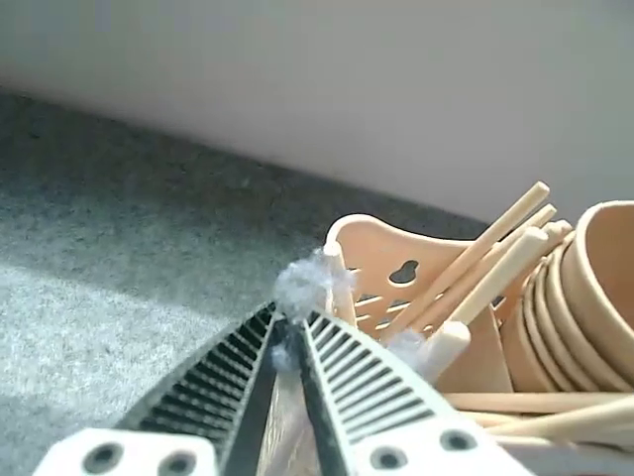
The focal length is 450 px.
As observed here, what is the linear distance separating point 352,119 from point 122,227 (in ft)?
0.676

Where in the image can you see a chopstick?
(443,353)

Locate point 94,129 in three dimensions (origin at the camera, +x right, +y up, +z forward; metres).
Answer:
(-0.198, 0.097, 0.400)

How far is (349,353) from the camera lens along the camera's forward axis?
0.108 metres

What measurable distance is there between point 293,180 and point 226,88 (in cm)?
9.9

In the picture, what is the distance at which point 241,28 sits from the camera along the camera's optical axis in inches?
13.54

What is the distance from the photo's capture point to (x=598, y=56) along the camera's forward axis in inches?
12.52

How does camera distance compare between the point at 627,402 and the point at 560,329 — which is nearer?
the point at 627,402

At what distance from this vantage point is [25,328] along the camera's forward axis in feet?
0.891

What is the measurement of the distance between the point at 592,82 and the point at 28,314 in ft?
1.382

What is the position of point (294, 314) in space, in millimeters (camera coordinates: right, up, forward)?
(-6, -21, 123)

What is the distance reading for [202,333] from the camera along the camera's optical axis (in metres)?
0.298

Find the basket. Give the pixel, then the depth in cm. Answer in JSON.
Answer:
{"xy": [377, 234], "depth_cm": 17.6}

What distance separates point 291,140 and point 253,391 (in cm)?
33.4

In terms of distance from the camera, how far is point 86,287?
300 mm

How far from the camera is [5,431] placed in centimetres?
23.4

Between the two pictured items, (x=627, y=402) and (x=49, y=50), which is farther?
(x=49, y=50)

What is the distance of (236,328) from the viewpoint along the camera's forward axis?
0.114m

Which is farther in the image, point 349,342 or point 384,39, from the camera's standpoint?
point 384,39
